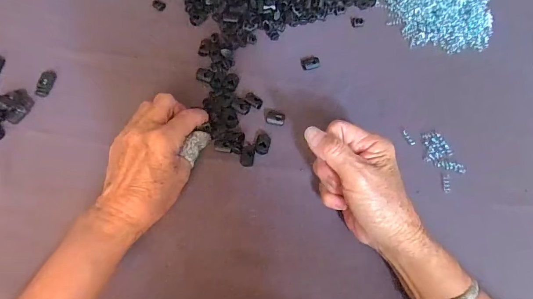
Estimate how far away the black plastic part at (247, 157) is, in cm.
36.1
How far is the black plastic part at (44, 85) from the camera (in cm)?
37.9
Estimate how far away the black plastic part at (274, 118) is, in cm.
38.3
